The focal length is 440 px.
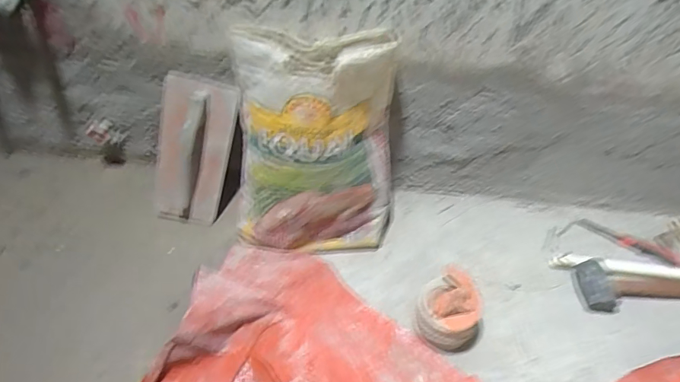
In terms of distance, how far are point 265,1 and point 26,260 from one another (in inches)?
29.08

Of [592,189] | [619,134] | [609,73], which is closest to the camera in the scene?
[609,73]

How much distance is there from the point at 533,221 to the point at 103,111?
1025mm

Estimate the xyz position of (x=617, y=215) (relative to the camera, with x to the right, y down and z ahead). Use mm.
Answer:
(671, 60, 1057)

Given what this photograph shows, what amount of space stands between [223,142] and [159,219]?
258mm

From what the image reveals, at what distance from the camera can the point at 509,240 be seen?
1006 mm

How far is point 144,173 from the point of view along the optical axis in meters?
1.049

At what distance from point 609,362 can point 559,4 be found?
2.144ft

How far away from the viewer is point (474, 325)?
774 mm

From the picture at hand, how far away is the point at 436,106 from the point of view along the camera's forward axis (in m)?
0.896

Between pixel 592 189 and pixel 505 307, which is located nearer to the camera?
pixel 505 307

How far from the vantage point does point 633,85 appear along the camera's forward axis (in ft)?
2.628

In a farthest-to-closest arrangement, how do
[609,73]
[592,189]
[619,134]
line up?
[592,189]
[619,134]
[609,73]

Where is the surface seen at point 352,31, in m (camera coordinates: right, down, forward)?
(0.023, -0.293, 0.803)

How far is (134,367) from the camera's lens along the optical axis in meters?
0.767

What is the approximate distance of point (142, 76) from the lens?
0.895 metres

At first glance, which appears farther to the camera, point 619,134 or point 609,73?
point 619,134

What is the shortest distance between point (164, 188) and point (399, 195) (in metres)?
0.557

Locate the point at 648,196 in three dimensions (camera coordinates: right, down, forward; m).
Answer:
(0.722, 0.013, 1.022)

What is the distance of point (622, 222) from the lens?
1.046m

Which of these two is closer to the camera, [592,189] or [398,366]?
[398,366]

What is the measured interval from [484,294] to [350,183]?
0.371 meters

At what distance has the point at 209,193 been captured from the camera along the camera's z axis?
969 millimetres
